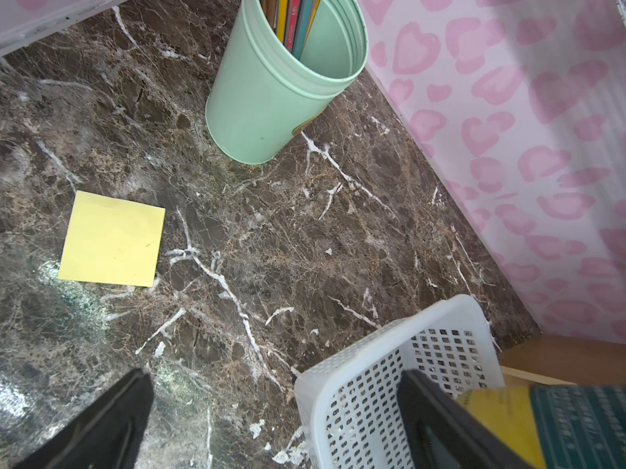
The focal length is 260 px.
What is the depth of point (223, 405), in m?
0.278
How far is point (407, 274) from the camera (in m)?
0.429
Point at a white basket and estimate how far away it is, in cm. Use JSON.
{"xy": [441, 341], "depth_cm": 35.1}
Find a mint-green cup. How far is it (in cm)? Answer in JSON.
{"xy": [271, 92], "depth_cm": 21.5}
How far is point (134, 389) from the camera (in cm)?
8.2
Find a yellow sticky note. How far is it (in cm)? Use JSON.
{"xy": [112, 241], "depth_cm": 25.2}
